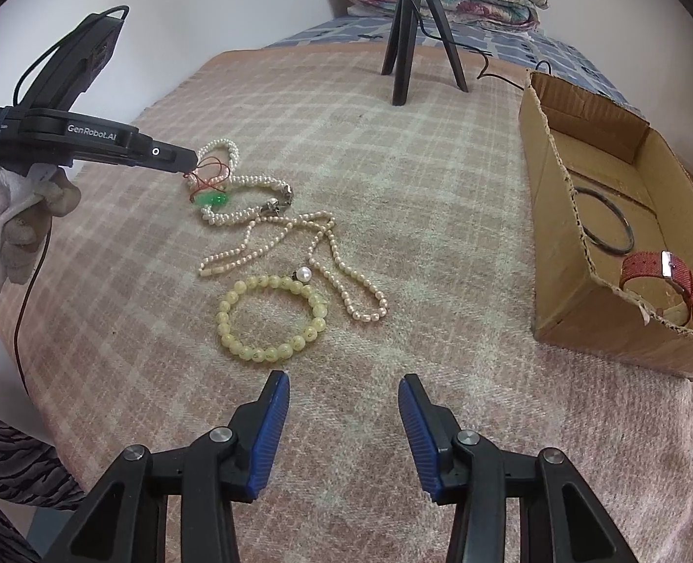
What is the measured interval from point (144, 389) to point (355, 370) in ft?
0.43

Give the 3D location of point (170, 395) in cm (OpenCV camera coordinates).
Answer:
(-10.3, 6.5, 14.5)

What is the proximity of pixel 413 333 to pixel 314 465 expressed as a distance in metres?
0.08

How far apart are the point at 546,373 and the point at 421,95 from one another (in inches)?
12.55

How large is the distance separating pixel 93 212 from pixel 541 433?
0.46 m

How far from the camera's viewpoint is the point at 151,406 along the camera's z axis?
14.2cm

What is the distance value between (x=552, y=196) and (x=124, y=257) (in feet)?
1.05

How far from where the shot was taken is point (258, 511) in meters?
0.11

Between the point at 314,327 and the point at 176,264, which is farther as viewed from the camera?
the point at 176,264

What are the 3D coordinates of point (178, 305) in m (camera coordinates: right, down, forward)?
(-0.110, 0.014, 0.176)

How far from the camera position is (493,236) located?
17.6 cm

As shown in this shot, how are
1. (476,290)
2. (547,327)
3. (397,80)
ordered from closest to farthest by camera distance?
(547,327), (476,290), (397,80)

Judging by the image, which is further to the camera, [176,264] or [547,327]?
[176,264]

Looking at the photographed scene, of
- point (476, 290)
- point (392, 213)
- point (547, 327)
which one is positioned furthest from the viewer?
point (392, 213)

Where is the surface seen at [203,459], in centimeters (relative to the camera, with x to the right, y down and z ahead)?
(-3.5, 4.3, 5.8)

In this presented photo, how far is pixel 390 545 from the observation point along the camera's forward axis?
95 millimetres

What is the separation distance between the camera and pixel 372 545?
0.10m

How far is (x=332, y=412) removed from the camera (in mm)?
134

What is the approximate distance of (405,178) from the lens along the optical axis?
21.2cm

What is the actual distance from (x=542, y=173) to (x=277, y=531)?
0.26 metres

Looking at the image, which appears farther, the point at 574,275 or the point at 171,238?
the point at 171,238

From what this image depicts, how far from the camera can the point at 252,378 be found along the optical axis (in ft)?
0.48

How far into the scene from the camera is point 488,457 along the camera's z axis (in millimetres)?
61
